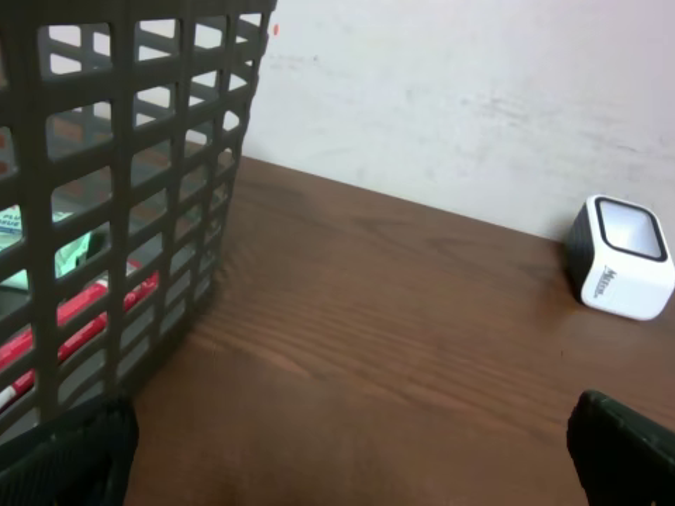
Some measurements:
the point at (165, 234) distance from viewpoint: 0.21 m.
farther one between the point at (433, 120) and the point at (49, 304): The point at (433, 120).
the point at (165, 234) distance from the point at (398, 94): 0.42 m.
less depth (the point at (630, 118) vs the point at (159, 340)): The point at (159, 340).
